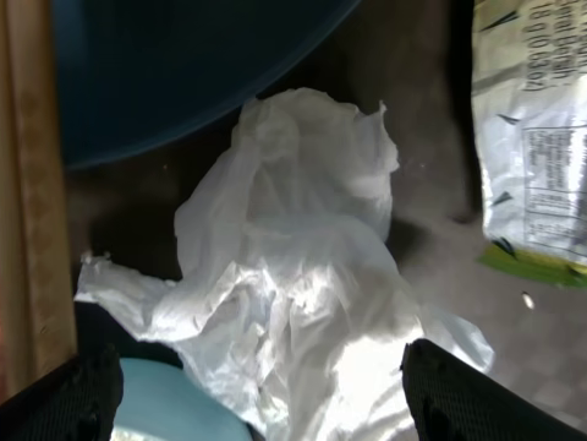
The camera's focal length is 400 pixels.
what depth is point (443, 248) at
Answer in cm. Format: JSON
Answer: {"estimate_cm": 14.7}
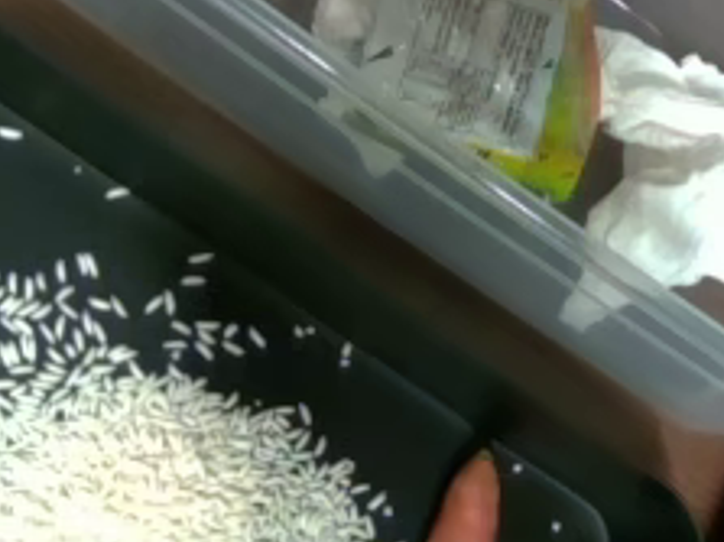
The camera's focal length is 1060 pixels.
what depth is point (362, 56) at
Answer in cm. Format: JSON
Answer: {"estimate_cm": 29.0}
